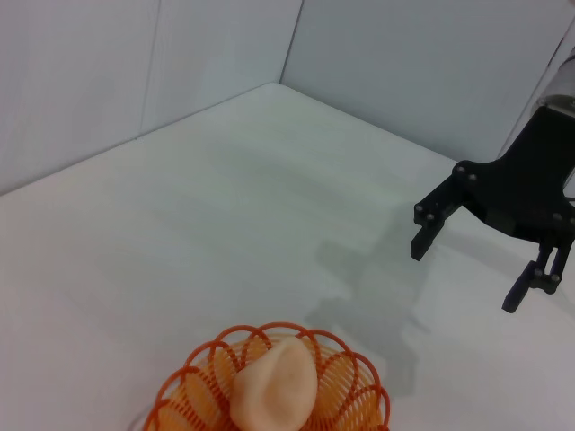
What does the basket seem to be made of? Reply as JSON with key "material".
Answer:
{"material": "wicker or woven plastic"}
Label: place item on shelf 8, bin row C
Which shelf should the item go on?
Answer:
Shelf 8
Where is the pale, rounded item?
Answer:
The pale, rounded item is in the basket.
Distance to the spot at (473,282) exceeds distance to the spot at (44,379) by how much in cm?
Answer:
23.9cm.
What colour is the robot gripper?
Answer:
The gripper is black.
